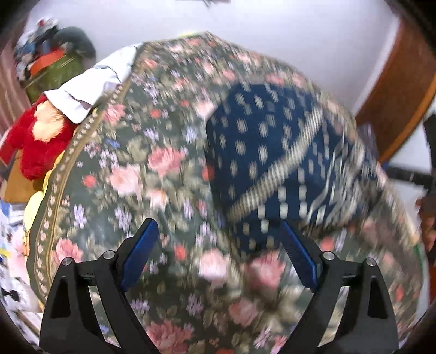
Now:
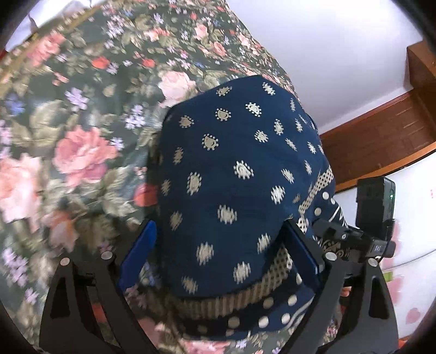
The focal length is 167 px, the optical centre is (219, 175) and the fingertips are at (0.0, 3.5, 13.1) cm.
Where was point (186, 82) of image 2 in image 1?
[212, 106]
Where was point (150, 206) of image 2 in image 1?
[212, 179]
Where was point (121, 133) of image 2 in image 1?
[185, 144]
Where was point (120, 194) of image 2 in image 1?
[193, 175]
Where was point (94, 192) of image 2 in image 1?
[177, 177]
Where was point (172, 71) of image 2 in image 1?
[201, 103]
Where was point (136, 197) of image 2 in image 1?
[203, 174]
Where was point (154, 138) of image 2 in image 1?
[205, 141]
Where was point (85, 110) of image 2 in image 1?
[159, 138]
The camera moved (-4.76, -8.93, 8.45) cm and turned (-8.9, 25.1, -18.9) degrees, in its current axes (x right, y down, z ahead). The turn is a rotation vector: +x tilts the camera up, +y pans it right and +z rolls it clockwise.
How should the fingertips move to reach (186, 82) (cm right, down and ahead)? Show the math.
In image 1: (212, 106)
Lens distortion: too large to triangulate
Estimated depth ≈ 18.3 cm
Right of the camera ≈ -4.1 cm
Down from the camera ≈ -11.6 cm
Offset = (right, down, depth) - fingertips = (-4.1, -11.6, 18.3) - (0.0, 3.5, 13.1) = (-4.1, -15.1, 5.2) cm
Would the fingertips close on that exact spot? no
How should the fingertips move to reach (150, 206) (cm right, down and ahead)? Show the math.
In image 1: (212, 179)
Lens distortion: small
With the camera's turn undone = (212, 179) rotated by (8.9, -25.1, 18.9) degrees = (137, 136)
Shift in y = 136 - 206 = -70 px
Pixels from centre = 136 - 175 = -39 px
Depth = (focal length · move down - pixels from centre · move ahead) / shift = (167 · (-8.93) - (-39) · 8.45) / (-70) = (-1491.31 - (-329.55)) / (-70) = -1161.76 / (-70) = 16.6 cm
Right of the camera ≈ -7.5 cm
Down from the camera ≈ 3.3 cm
Offset = (right, down, depth) - fingertips = (-7.5, 3.3, 16.6) - (0.0, 3.5, 13.1) = (-7.5, -0.2, 3.5) cm
Would the fingertips close on that exact spot? no
